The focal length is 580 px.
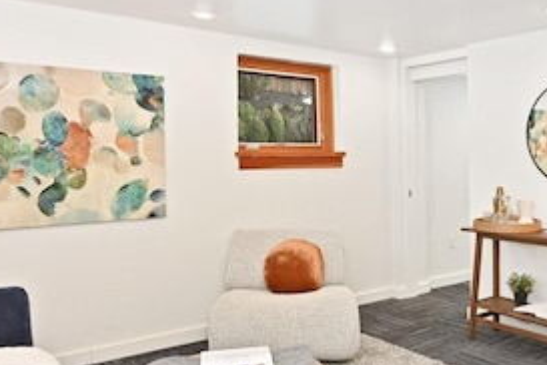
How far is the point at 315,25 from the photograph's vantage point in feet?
13.0

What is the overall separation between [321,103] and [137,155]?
166cm

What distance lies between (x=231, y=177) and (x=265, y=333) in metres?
1.30

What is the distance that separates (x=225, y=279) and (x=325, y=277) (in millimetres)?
711

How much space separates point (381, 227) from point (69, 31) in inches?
115

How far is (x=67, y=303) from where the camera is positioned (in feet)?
12.9

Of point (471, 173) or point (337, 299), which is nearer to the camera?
point (337, 299)

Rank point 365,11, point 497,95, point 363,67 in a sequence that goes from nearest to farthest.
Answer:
1. point 365,11
2. point 497,95
3. point 363,67

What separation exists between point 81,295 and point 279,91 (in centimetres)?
207

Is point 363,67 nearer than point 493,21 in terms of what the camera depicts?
No

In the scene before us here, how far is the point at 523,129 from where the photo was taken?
399 centimetres

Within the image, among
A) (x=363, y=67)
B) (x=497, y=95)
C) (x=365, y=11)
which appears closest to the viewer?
(x=365, y=11)

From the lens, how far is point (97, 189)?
3989 mm

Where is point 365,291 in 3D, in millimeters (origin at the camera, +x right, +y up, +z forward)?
(847, -977, 5149)

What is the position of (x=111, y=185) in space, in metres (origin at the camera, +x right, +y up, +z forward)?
(-1.00, -0.01, 4.02)

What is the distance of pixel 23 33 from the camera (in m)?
3.75

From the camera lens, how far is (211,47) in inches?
171

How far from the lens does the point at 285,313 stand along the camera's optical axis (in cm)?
367

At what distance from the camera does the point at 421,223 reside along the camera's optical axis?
536cm

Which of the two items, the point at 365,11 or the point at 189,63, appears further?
the point at 189,63

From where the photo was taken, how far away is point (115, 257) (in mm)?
4079

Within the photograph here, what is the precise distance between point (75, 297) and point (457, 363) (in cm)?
244

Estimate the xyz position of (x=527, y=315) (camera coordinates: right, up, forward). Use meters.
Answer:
(1.67, -0.88, 3.56)
